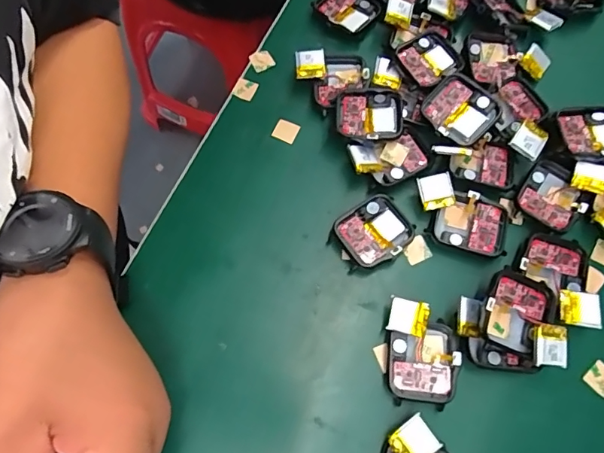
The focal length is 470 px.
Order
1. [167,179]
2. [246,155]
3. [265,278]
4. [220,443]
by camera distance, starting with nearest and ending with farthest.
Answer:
[220,443]
[265,278]
[246,155]
[167,179]

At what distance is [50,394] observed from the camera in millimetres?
185

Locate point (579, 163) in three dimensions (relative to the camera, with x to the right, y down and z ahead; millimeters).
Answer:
(174, -39, 305)

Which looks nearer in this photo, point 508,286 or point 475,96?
point 508,286

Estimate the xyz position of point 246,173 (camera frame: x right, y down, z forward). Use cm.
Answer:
(-3.7, -3.5, 31.3)

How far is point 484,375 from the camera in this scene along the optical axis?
27.2 cm

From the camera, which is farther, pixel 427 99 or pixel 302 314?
pixel 427 99

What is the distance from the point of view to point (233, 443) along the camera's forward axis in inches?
10.10

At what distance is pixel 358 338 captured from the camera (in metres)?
0.277

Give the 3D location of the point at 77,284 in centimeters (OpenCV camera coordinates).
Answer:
(-10.7, 2.7, 21.8)

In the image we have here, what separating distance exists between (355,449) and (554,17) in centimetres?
32.5

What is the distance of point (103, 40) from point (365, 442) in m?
0.306

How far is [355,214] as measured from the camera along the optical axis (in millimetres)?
297

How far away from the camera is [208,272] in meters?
0.285

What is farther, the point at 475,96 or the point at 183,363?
the point at 475,96

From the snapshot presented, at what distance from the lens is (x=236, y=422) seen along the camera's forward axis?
0.260 m

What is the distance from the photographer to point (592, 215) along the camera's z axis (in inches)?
11.80

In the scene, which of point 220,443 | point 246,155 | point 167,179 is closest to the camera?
point 220,443

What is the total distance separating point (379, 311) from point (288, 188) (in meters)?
0.097

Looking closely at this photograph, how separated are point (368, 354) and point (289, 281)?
6.3 centimetres

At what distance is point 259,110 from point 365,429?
0.215 m

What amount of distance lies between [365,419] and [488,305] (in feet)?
0.302

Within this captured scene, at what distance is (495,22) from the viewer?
0.348 metres
